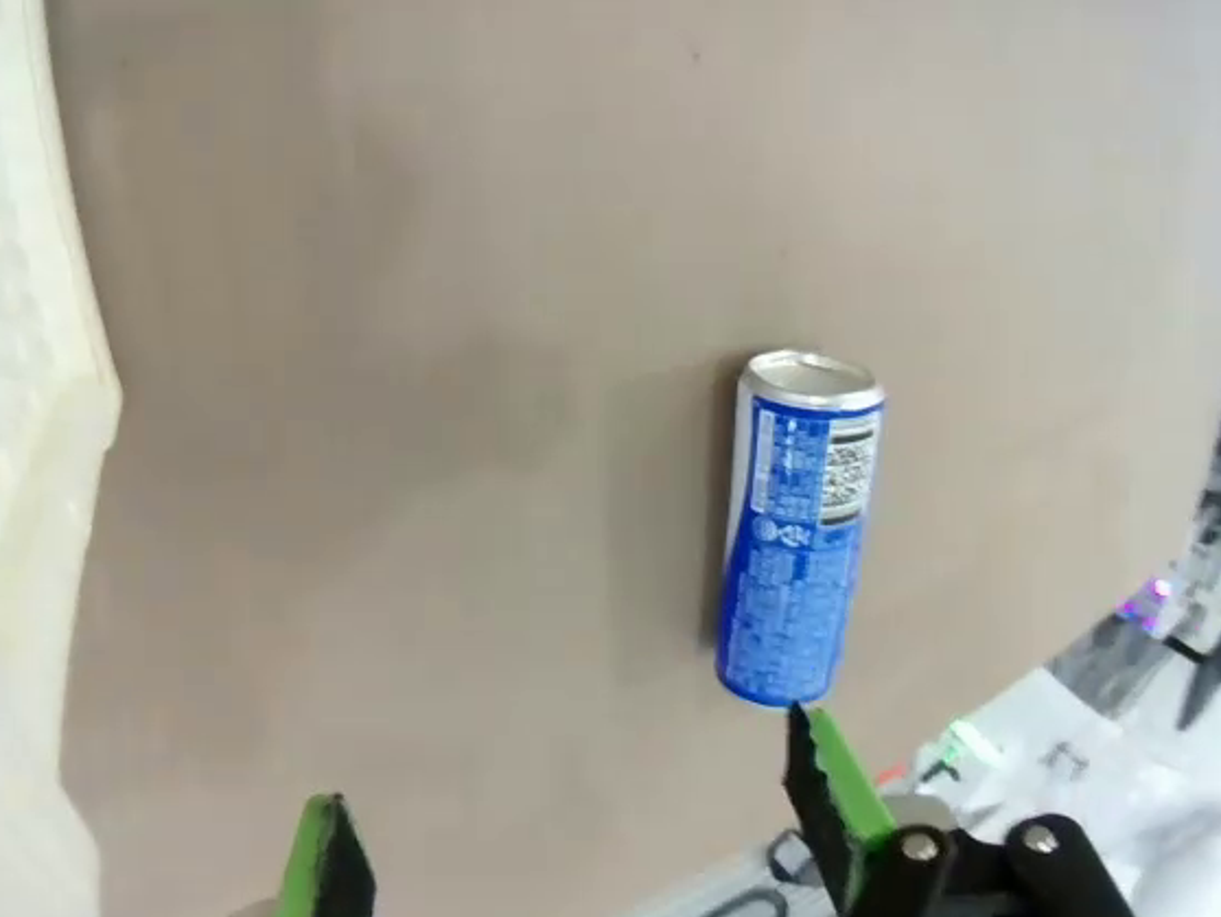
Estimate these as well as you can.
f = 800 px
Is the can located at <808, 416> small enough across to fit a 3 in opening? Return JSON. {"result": true}
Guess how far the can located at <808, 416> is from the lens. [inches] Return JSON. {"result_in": 9.7}
